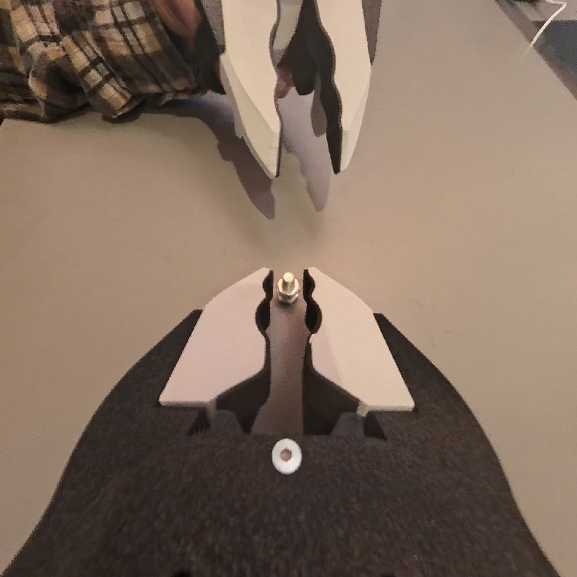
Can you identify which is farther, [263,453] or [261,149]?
[261,149]

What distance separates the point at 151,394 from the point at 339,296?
0.075 metres

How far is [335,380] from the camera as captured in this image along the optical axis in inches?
2.70

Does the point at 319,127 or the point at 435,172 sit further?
the point at 435,172

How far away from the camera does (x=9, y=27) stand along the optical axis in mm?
181

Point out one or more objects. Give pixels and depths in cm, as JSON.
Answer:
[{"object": "bolt", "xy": [288, 282], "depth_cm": 14.4}]

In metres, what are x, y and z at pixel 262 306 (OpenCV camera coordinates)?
(-0.010, 0.007, 0.099)

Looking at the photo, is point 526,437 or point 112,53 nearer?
point 526,437

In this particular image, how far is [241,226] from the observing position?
19.1cm

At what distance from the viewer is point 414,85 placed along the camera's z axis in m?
0.263

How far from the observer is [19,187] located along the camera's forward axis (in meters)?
0.201

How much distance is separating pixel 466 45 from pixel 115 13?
1.229 ft

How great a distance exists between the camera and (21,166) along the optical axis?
0.209m

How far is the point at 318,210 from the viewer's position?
19.9 centimetres

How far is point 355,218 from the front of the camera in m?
0.197

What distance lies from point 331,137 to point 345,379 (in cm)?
13.3

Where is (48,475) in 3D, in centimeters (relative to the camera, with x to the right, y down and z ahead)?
(-12.9, 10.0, 13.0)

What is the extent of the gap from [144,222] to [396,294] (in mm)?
200
